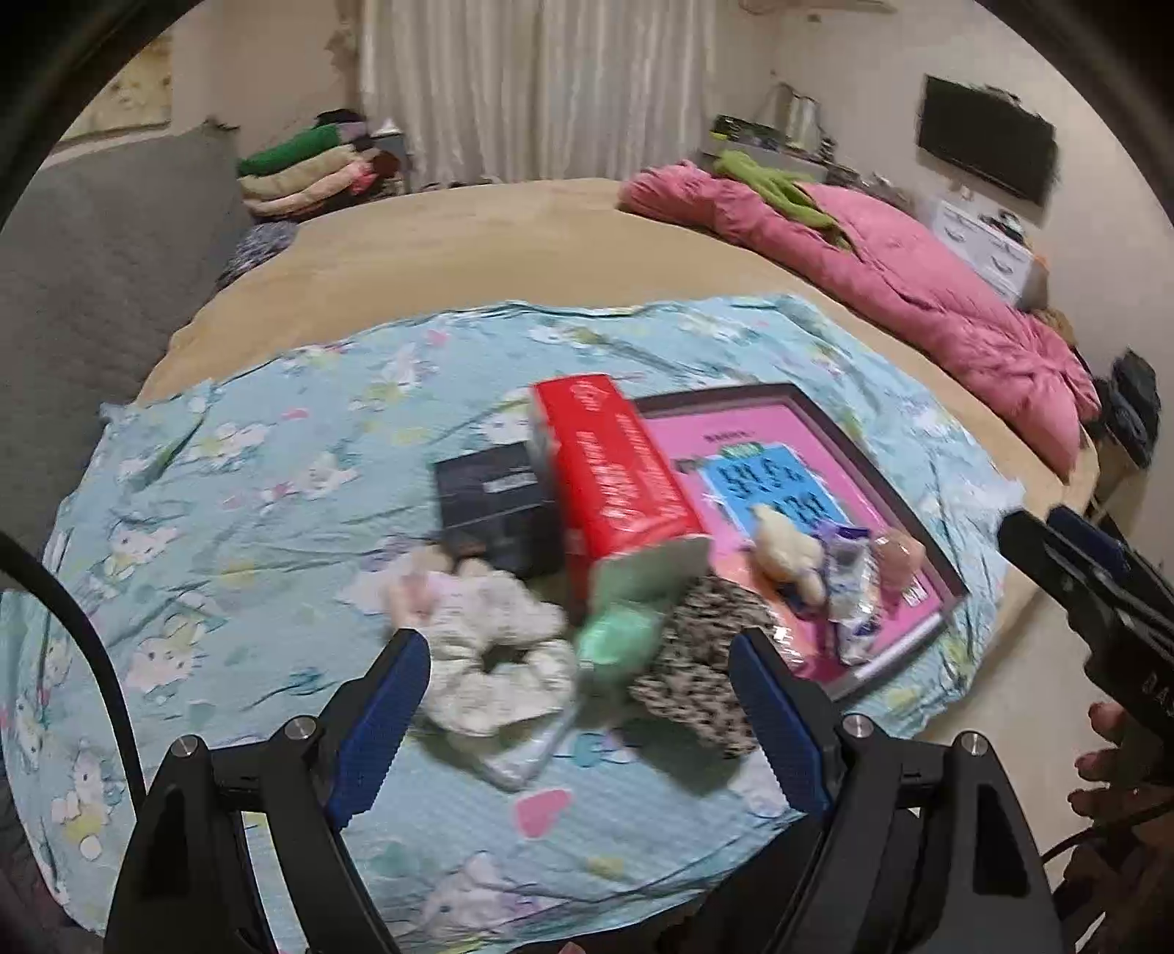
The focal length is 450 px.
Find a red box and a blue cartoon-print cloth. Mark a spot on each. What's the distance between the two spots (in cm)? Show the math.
Red box: at (637, 541), depth ≈ 24.2 cm
Blue cartoon-print cloth: at (230, 528), depth ≈ 32.7 cm
Gap in the image plane ≈ 36.0 cm
Depth gap = 32.7 − 24.2 = 8.5 cm
Total distance = √(gap in the image plane² + depth gap²) = √(36.0² + 8.5²) = 37.0 cm
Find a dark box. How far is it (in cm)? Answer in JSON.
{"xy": [499, 511], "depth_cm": 28.3}
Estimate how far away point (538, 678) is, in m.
0.237
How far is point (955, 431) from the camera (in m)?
0.469
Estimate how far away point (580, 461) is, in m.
0.284
